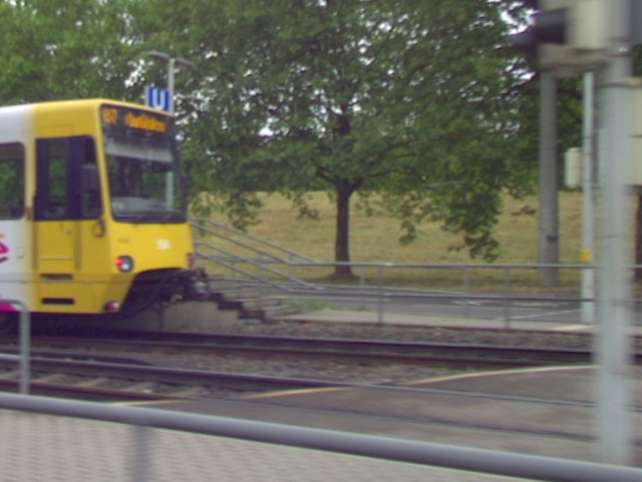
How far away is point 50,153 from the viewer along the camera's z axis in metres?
13.8

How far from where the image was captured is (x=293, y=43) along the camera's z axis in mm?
31267

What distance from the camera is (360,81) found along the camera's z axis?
37.5 meters

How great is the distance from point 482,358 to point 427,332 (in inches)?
63.1

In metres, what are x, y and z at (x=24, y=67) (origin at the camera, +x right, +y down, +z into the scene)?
(-11.41, -6.59, 37.26)

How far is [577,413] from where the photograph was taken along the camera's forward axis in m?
8.11

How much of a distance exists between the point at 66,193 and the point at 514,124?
21.5 meters

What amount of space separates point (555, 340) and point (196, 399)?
6027 mm

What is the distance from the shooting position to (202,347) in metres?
13.5

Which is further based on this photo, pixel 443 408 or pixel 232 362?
pixel 232 362

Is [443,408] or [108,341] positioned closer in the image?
[443,408]

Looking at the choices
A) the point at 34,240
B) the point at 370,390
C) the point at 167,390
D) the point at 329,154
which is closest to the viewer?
the point at 370,390

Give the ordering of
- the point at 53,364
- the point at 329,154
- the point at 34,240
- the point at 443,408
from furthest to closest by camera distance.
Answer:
1. the point at 329,154
2. the point at 34,240
3. the point at 53,364
4. the point at 443,408

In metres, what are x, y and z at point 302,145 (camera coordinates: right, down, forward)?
(-0.66, -2.97, 32.19)

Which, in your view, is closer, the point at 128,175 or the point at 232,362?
the point at 232,362

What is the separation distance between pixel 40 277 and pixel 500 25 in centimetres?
1941

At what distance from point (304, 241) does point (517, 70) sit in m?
26.1

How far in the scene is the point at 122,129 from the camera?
47.2 feet

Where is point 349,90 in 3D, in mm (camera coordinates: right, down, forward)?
(857, -4969, 34689)

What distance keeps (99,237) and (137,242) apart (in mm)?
616

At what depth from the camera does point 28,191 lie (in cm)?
1396

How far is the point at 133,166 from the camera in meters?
16.1

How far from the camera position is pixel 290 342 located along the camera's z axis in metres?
14.7
